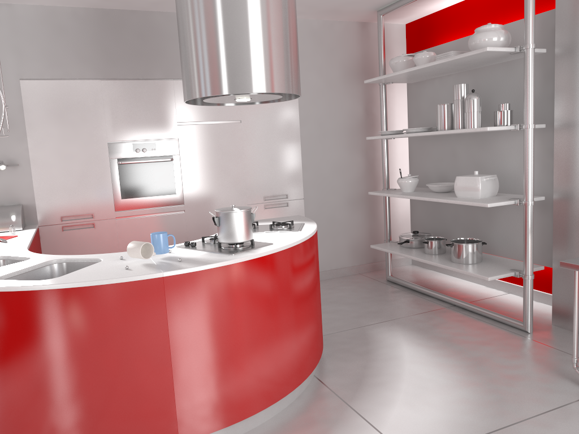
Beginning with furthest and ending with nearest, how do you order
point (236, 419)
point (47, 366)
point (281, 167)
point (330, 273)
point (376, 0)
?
1. point (330, 273)
2. point (281, 167)
3. point (376, 0)
4. point (236, 419)
5. point (47, 366)

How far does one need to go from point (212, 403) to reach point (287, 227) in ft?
3.78

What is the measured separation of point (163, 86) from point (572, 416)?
3.79 meters

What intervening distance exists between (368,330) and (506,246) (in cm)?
133

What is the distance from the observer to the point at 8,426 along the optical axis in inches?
84.3

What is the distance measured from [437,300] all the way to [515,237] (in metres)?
0.85

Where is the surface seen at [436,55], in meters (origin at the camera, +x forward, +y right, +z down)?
(4.07, 1.19, -1.32)

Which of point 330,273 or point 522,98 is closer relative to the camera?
point 522,98

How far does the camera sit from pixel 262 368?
2464mm

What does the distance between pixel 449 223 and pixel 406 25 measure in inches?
87.2

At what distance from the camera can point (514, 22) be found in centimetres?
371

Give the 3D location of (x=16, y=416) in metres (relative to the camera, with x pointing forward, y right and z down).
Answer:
(2.13, -1.16, 0.84)

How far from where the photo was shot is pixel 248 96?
8.80ft

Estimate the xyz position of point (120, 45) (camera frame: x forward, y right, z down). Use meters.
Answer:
(4.20, -1.41, -1.44)

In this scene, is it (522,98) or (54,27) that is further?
(54,27)

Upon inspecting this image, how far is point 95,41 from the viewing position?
412 cm

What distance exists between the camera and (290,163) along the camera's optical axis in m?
4.94

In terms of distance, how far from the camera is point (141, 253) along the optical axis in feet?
7.83

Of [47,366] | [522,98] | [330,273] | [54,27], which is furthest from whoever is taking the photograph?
[330,273]

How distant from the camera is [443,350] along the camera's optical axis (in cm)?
329

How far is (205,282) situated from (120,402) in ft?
2.02

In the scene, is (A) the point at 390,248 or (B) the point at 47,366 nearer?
(B) the point at 47,366

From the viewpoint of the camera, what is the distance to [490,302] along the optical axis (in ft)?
13.8
